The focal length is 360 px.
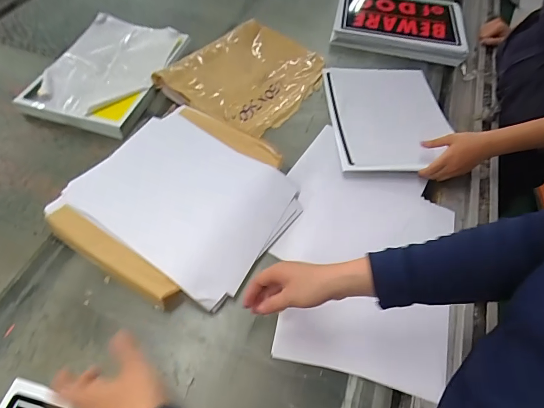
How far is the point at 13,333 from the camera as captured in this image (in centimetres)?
53.6

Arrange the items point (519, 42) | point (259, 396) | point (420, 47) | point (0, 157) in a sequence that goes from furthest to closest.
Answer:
point (420, 47), point (519, 42), point (0, 157), point (259, 396)

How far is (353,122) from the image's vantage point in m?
1.151

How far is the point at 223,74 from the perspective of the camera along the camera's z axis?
36.56 inches

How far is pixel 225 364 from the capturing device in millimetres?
524

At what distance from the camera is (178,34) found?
3.006 ft

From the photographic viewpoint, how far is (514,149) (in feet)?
2.186

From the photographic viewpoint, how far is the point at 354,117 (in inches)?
44.52

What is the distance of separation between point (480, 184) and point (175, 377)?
67.9cm

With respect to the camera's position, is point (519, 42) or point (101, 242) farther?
point (519, 42)

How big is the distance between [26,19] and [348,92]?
2.971ft

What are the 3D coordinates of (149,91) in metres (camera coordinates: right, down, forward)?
(-0.279, -0.257, 0.821)

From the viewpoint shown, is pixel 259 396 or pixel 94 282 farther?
pixel 94 282

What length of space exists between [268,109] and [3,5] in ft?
2.681

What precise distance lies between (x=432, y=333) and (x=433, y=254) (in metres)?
0.191

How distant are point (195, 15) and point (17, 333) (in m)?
1.026

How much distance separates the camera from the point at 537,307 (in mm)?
260

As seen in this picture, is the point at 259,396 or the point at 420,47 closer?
the point at 259,396

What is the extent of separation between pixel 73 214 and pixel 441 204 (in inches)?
26.96

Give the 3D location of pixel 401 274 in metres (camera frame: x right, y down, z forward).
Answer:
(0.164, 0.089, 0.455)

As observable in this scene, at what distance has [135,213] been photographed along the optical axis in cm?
64.5

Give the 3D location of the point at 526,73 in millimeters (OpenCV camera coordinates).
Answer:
(542, -278, 768)

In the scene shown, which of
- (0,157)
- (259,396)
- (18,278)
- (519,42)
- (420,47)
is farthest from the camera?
(420,47)
